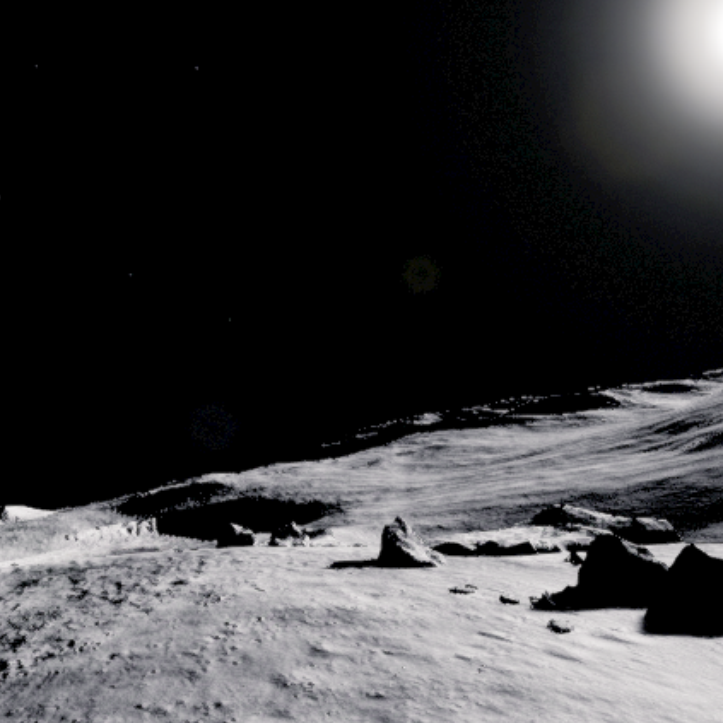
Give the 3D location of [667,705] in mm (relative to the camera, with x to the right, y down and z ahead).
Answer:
(6101, 6962, 11637)

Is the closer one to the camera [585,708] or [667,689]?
[585,708]

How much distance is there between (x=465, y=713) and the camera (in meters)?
11.0

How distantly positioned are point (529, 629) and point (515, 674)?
4.43 m

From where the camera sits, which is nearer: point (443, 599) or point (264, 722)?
point (264, 722)

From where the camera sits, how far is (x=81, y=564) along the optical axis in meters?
42.6

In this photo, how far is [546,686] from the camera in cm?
1223

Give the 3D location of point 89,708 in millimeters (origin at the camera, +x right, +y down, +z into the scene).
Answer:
(-6531, 8341, 12980)

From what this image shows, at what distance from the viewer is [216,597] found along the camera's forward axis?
2275cm

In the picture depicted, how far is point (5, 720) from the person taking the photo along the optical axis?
519 inches

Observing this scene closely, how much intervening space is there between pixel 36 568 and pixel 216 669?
129 ft

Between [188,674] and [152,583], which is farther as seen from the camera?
[152,583]

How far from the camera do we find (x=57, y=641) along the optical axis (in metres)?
19.9

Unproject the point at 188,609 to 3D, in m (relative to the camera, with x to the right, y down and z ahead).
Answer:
(-6.82, 9.77, 21.33)

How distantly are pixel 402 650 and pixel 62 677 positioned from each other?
390 inches

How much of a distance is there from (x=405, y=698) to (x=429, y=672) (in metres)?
1.63

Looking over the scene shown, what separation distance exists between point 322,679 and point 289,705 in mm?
1392

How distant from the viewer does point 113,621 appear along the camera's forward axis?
2141 centimetres

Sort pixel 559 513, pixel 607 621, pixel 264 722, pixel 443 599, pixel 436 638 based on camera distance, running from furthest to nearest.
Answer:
pixel 559 513 > pixel 443 599 > pixel 607 621 > pixel 436 638 > pixel 264 722

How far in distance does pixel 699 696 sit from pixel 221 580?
20.3 m

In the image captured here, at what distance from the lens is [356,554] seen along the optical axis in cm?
3612

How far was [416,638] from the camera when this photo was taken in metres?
15.9

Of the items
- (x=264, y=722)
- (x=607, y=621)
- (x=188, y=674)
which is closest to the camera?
(x=264, y=722)
